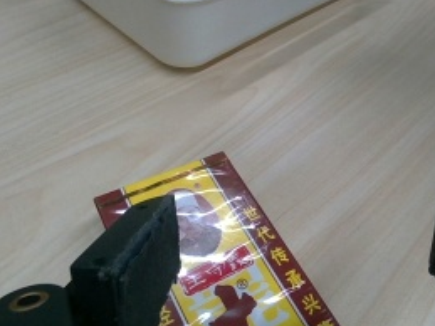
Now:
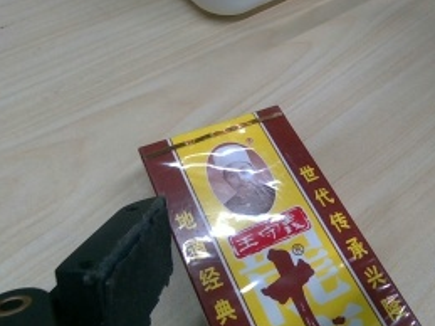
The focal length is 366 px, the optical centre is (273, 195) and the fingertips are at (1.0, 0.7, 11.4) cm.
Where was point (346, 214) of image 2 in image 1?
[286, 248]
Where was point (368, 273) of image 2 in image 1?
[306, 301]
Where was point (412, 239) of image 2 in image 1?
[350, 265]
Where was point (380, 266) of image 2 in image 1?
[316, 294]
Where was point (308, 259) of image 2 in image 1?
[251, 292]
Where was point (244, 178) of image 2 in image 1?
[192, 221]
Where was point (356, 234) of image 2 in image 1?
[295, 266]
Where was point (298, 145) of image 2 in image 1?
[241, 187]
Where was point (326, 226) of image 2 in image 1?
[267, 260]
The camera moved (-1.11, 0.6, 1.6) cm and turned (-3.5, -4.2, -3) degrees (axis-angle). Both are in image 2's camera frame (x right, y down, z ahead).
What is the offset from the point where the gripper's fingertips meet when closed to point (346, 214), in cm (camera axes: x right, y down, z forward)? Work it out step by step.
Same point in image 1: (286, 248)
Lens distortion: small
Corrected for the turn = (286, 248) rotated by (3.5, 4.2, 3) degrees = (311, 227)
Disparity in x = 311 - 346 = -35 px
Pixels from centre = 311 - 273 = 38 px
Depth = (focal length · move right - pixels from centre · move ahead) / disparity = (366 · (-1.11) - 38 · 1.6) / (-35) = (-406.26 - 60.8) / (-35) = -467.06 / (-35) = 13.3 cm
Right of the camera = (x - centre x) · depth / focal length = (346 - 273) · 13.3 / 366 = 2.7 cm
Down from the camera = (y - centre y) · depth / focal length = (214 - 195) · 13.3 / 366 = 0.7 cm
Offset = (right, down, depth) - fingertips = (2.7, 0.7, 13.3) - (1.0, 0.7, 11.4) = (1.7, 0.0, 1.9) cm
Would the fingertips close on that exact spot? no
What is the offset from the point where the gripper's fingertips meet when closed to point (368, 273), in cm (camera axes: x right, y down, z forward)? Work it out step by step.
Same point in image 1: (306, 301)
Lens distortion: small
Corrected for the turn = (306, 301) rotated by (3.5, 4.2, 3) degrees = (328, 280)
Disparity in x = 328 - 368 = -40 px
Pixels from centre = 328 - 273 = 55 px
Depth = (focal length · move right - pixels from centre · move ahead) / disparity = (366 · (-1.11) - 55 · 1.6) / (-40) = (-406.26 - 88) / (-40) = -494.26 / (-40) = 12.4 cm
Right of the camera = (x - centre x) · depth / focal length = (368 - 273) · 12.4 / 366 = 3.2 cm
Down from the camera = (y - centre y) · depth / focal length = (273 - 195) · 12.4 / 366 = 2.6 cm
Offset = (right, down, depth) - fingertips = (3.2, 2.6, 12.4) - (1.0, 0.7, 11.4) = (2.2, 1.9, 1.0) cm
Would the fingertips close on that exact spot? no
